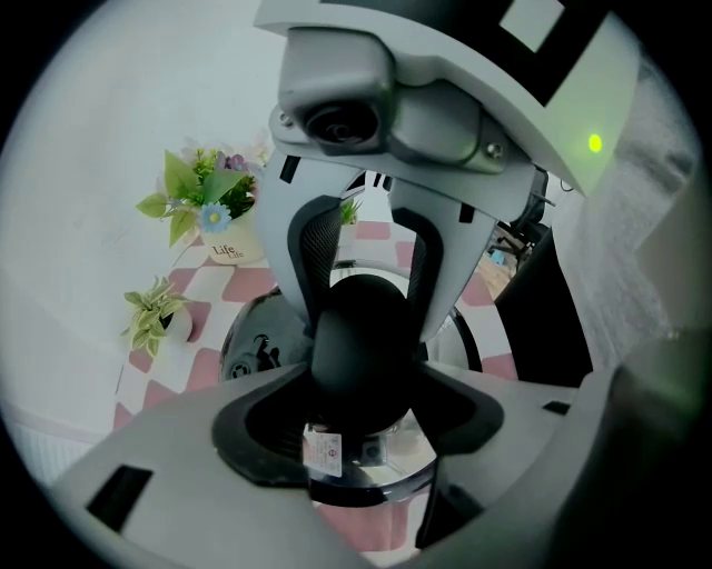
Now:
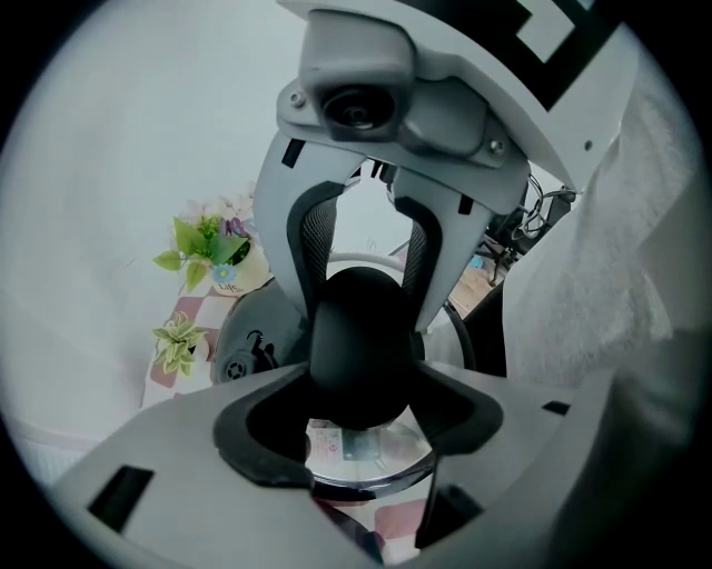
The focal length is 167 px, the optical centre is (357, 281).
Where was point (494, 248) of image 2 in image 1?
[515, 243]
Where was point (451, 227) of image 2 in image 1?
moved
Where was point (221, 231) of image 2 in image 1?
[219, 167]
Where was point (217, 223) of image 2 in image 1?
[215, 160]
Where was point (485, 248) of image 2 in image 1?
[505, 243]
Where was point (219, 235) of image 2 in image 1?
[215, 171]
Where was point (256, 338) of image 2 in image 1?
moved
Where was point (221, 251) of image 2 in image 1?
[215, 189]
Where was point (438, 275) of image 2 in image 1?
moved
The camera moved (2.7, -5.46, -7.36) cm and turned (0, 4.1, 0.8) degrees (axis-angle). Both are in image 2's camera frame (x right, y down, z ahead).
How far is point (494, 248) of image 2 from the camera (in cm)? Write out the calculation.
Same point in image 1: (515, 243)
Lens distortion: too large to triangulate
Estimated depth ~ 159.3 cm
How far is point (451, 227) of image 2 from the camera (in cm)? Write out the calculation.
Same point in image 1: it moved, so can't triangulate
Estimated depth ~ 7.9 cm
